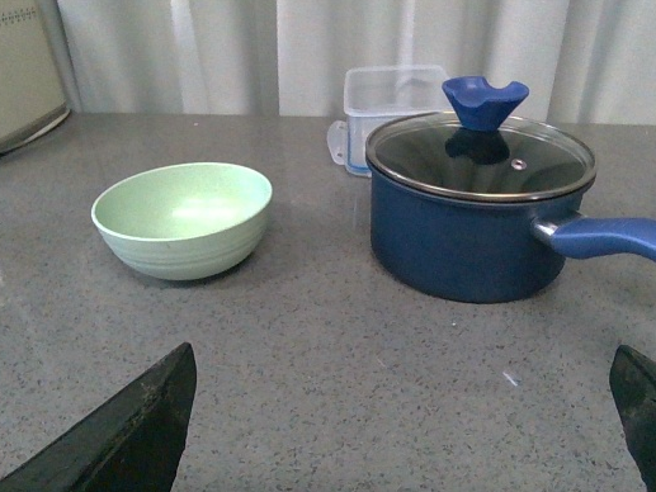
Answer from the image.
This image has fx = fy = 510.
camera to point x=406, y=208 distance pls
34.6 cm
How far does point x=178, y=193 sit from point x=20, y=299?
14.5 cm
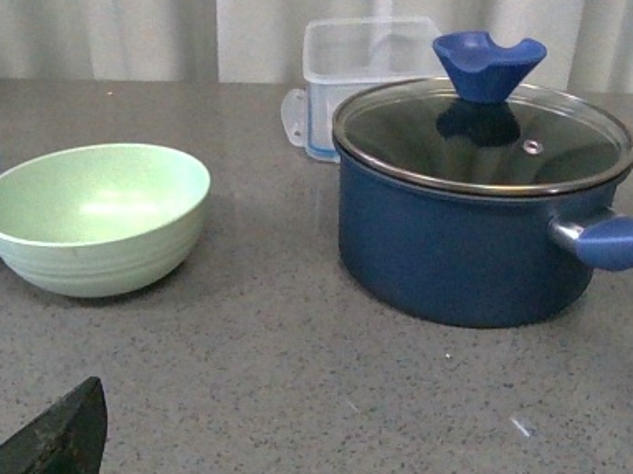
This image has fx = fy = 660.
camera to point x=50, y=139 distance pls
60.5 cm
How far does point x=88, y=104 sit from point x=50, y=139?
9.3 cm
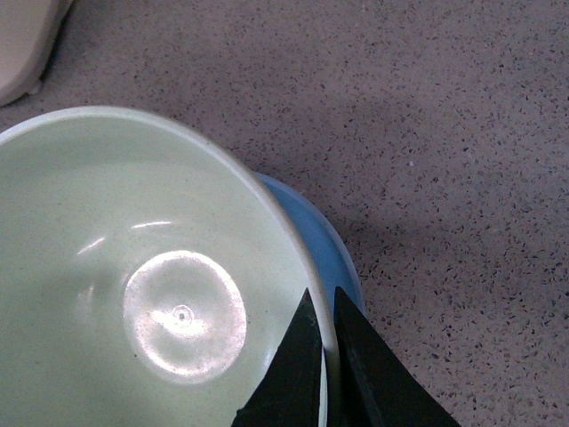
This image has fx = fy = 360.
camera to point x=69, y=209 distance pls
12.8 cm
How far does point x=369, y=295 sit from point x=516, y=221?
8.6 cm
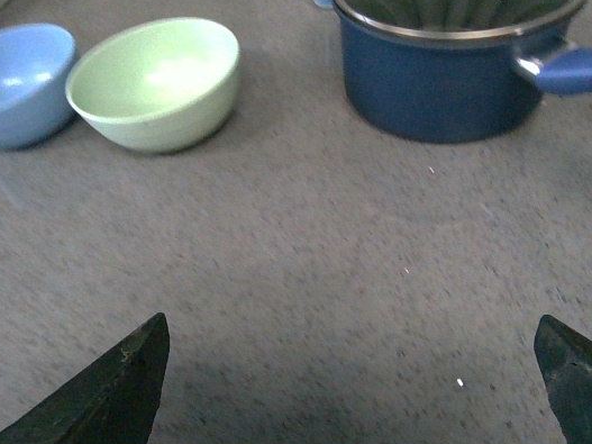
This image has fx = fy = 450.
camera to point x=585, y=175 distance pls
29.2 cm
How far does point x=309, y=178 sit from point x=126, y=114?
17.2 cm
